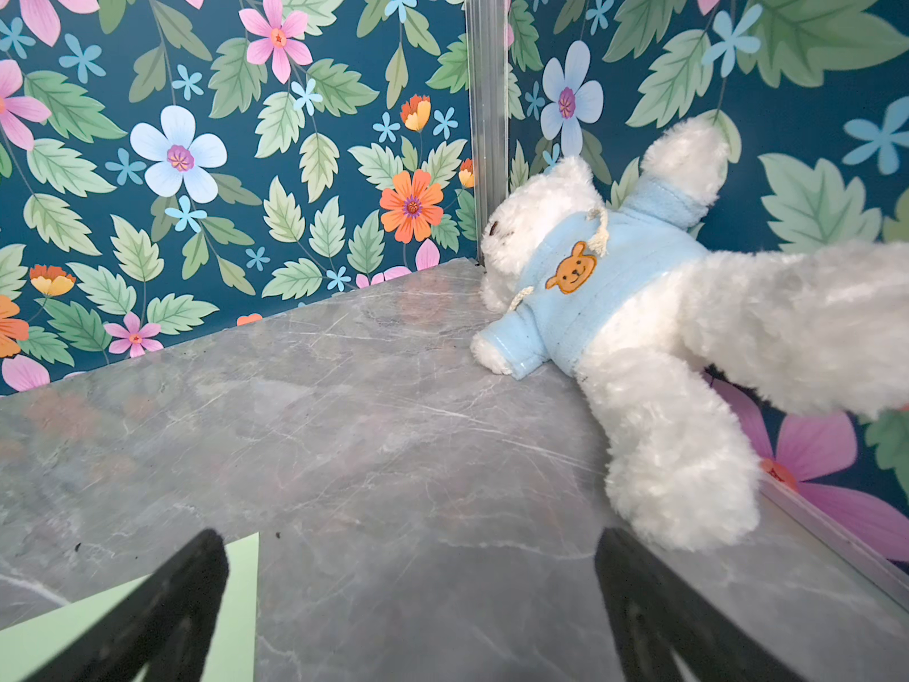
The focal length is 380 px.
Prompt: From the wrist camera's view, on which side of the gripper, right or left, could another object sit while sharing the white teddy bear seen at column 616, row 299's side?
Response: right

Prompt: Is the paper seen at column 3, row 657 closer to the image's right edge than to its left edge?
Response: no

